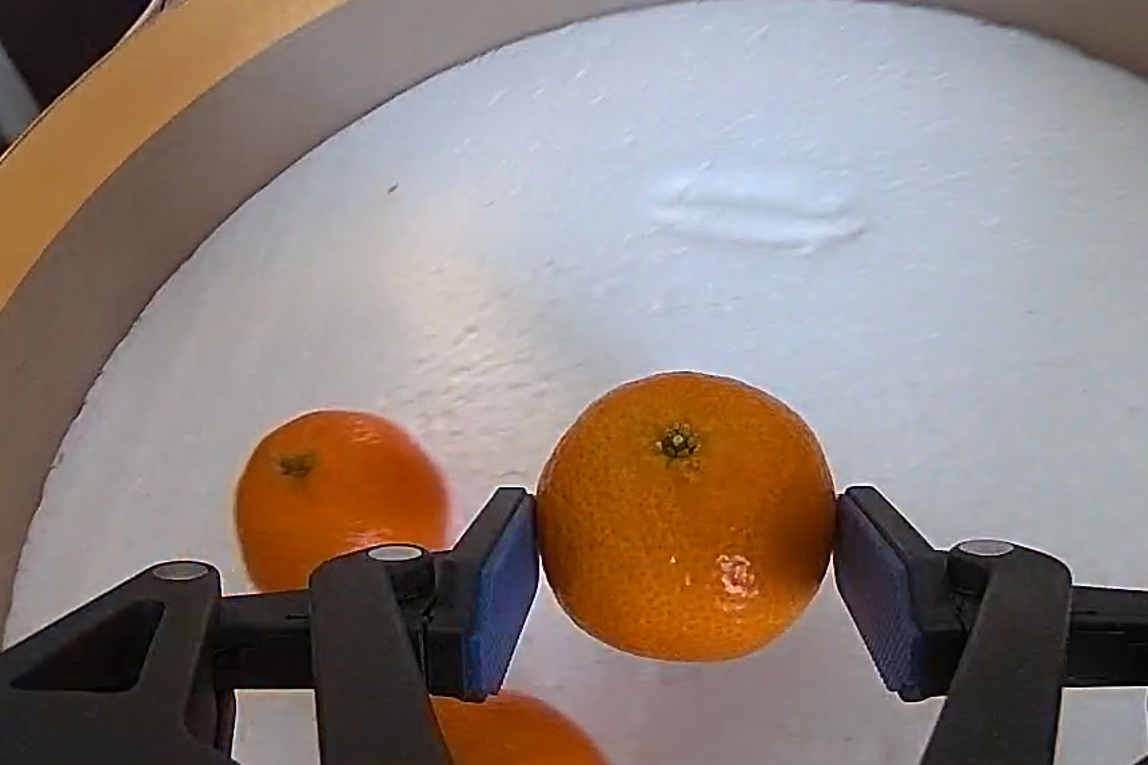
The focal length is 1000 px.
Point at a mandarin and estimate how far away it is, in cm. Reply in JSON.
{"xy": [684, 498], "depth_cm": 12.1}
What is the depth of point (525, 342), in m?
0.225
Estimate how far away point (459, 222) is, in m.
0.254
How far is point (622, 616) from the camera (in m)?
0.121
